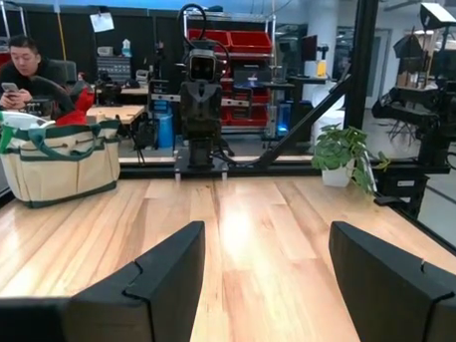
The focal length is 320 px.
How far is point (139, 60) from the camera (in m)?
4.638
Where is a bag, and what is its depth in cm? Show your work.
Location: (60, 160)
Endpoints: (58, 127), (66, 199)
Size in the image = √((66 - 58)² + (199 - 127)²) = 72 px
Real size ≈ 13.5 cm
Depth = focal length × real size / size in the image = 320 × 13.5 / 72 = 60.0 cm
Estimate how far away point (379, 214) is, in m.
0.591
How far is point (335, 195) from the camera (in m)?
0.677
